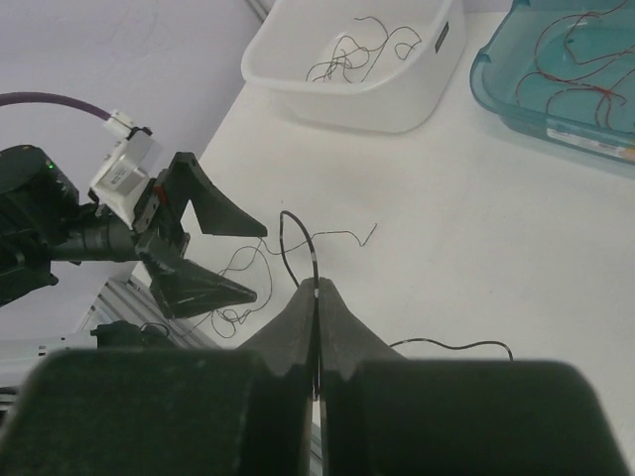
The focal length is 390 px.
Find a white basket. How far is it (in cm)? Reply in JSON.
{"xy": [398, 96], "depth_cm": 53.6}
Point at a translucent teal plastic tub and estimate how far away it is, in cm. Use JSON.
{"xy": [573, 111], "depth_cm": 51.1}
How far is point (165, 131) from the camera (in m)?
0.864
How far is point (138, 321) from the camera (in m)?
0.776
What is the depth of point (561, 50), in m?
0.552
